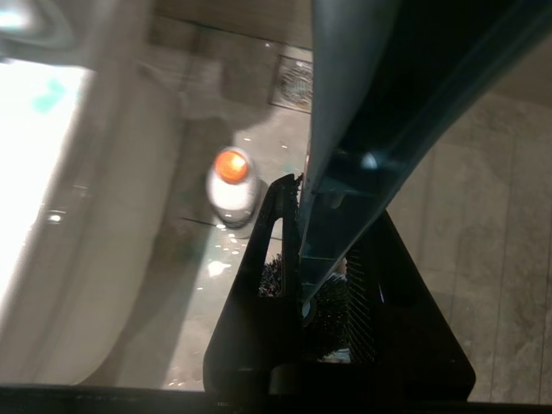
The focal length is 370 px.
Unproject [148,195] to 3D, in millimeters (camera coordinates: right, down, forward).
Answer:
(-188, -17, 560)

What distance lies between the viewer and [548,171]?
26.67 inches

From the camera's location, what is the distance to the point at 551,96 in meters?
0.683

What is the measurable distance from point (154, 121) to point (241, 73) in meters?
0.216

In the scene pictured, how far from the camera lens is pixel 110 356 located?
1.906 ft

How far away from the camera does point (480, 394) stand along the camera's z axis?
0.612m

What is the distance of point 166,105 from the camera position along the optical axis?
0.583 metres

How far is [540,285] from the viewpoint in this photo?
632mm

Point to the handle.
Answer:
(341,189)

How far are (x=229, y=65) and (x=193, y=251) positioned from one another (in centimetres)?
34.0

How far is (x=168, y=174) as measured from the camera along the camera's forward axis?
2.050 feet

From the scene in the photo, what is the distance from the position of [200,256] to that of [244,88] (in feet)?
1.002

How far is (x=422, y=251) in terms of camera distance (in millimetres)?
634

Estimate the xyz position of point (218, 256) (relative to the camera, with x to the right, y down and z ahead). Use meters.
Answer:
(-0.093, 0.081, 0.617)

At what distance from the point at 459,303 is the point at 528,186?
25.6cm
